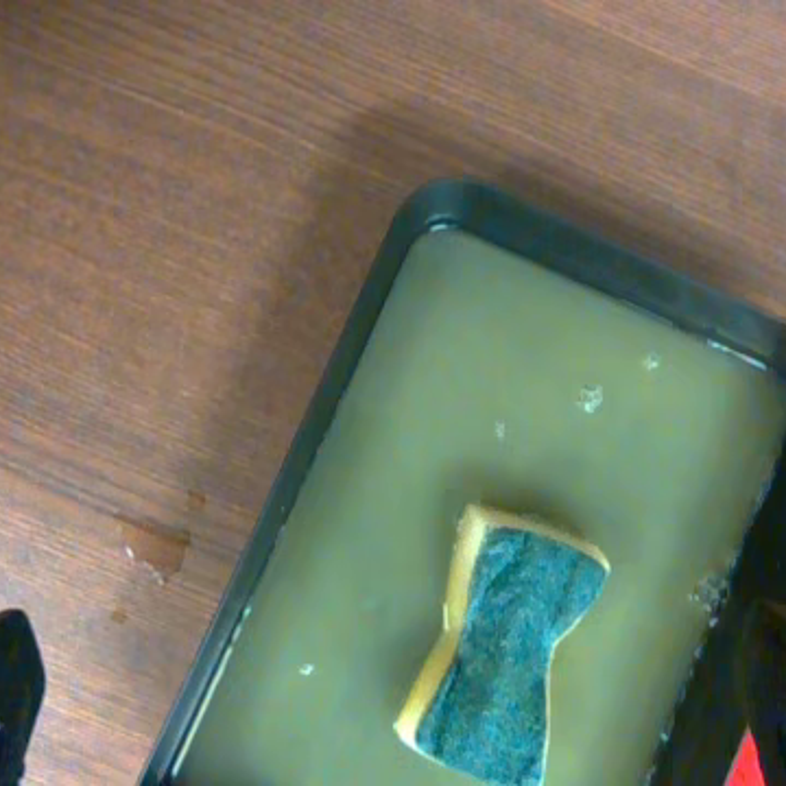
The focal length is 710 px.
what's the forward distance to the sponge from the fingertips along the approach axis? About 5.1 inches, forward only.
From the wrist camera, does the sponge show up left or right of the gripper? Looks like right.
